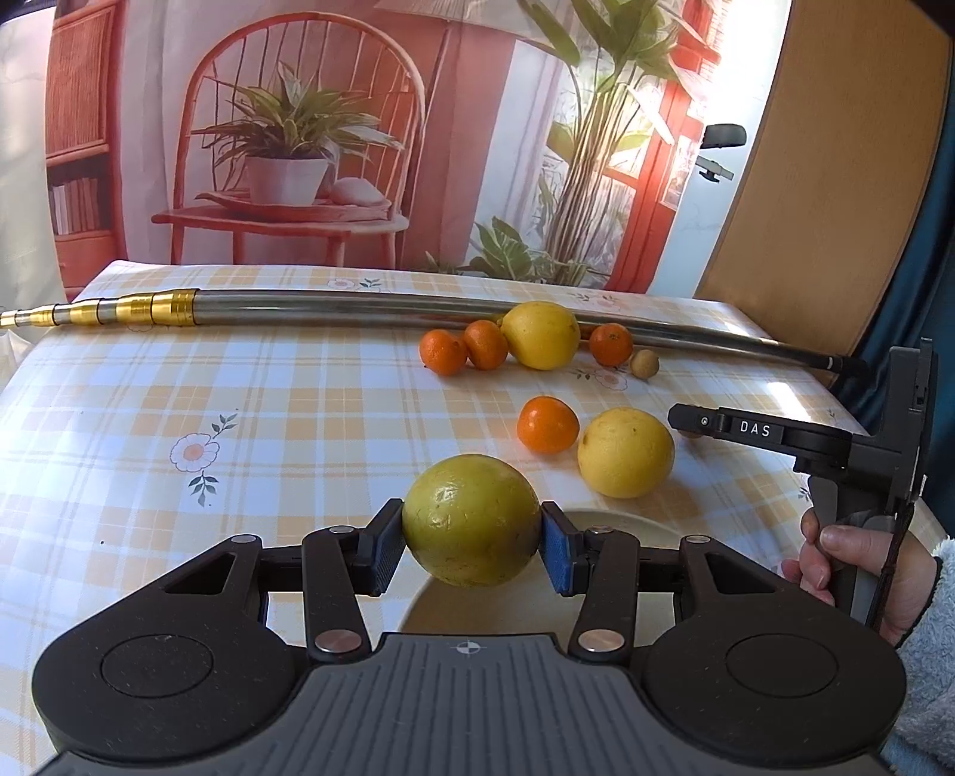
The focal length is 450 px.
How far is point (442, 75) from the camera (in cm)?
55.5
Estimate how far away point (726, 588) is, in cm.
7.6
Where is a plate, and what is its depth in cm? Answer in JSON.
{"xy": [525, 604], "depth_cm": 19.4}
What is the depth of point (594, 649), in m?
0.058
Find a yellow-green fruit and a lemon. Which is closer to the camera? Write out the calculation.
Yellow-green fruit: at (472, 510), depth ≈ 12.5 cm
Lemon: at (542, 332), depth ≈ 32.8 cm
Compare the depths: 12.5 < 32.8
Closer to the camera: yellow-green fruit
